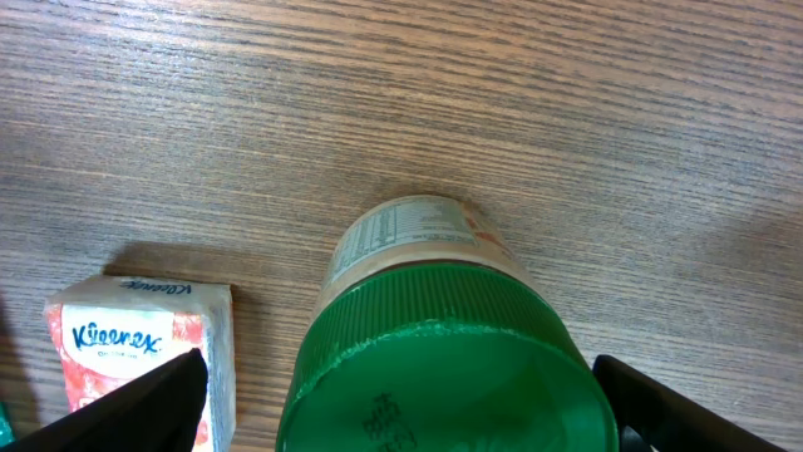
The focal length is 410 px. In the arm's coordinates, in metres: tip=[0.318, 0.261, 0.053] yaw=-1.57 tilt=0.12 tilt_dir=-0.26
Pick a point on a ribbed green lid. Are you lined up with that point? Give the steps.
Ribbed green lid: pixel (442, 368)
Spot straight below the gripper: (396, 374)
Gap right in the image ≈ 0.008 m
Gap up in the image ≈ 0.016 m
Image right, in the arm's axes = (cos(yaw), sin(yaw)) = (cos(-1.57), sin(-1.57)) = (0.001, -1.000)
Image up, in the arm's axes = (-sin(yaw), cos(yaw)) = (1.000, 0.001)
Move = gap right × image right + gap up × image up = 0.008 × (0.001, -1.000) + 0.016 × (1.000, 0.001) = (0.016, -0.008) m
Target = tip + move = (0.318, 0.261) + (0.016, -0.008) = (0.334, 0.253) m
Distance to move = √(0.016² + (-0.008)²) = 0.018 m
Lined up (within 0.02 m)? 0.018 < 0.02, so yes
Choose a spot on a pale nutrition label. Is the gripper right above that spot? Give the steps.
Pale nutrition label: pixel (424, 219)
Spot straight below the gripper: (396, 374)
Gap right in the image ≈ 0.009 m
Gap up in the image ≈ 0.027 m
Image right, in the arm's axes = (cos(yaw), sin(yaw)) = (cos(-1.57), sin(-1.57)) = (0.001, -1.000)
Image up, in the arm's axes = (-sin(yaw), cos(yaw)) = (1.000, 0.001)
Move = gap right × image right + gap up × image up = 0.009 × (0.001, -1.000) + 0.027 × (1.000, 0.001) = (0.027, -0.009) m
Target = tip + move = (0.318, 0.261) + (0.027, -0.009) = (0.345, 0.252) m
Distance to move = √(0.027² + (-0.009)²) = 0.028 m
Lined up (within 0.02 m)? 0.028 ≥ 0.02, so no
